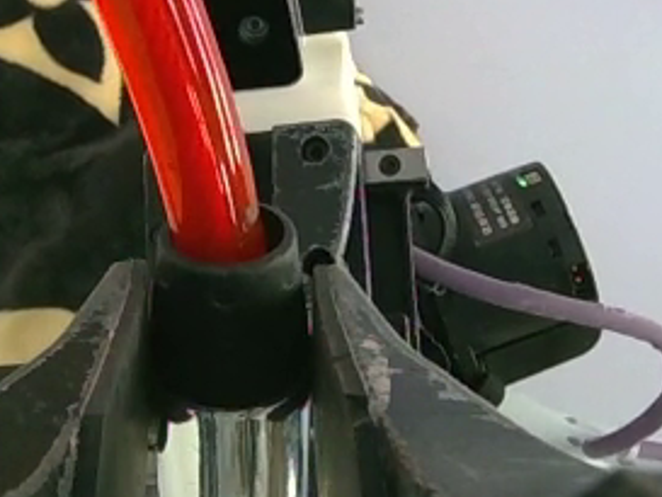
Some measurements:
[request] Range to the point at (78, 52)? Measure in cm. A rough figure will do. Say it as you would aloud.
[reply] Forty-eight centimetres.
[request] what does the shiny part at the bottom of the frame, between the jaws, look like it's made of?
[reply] It looks like polished or chrome-plated metal.
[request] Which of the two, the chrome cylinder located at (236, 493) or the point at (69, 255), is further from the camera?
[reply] The point at (69, 255).
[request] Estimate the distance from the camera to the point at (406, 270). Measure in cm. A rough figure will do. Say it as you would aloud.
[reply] Twenty-seven centimetres.
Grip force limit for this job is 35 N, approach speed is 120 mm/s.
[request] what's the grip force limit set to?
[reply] The grip force limit is 35 N.
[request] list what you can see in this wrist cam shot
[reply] A glossy red curved piece in a black collar, a shiny metal part below it, two scuffed dark gripper jaws, a black device with a green light, a purple cable, some black and white hardware, and a black and cream patterned fabric.
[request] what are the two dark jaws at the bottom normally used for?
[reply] They're gripper fingers, used for grasping and holding objects.
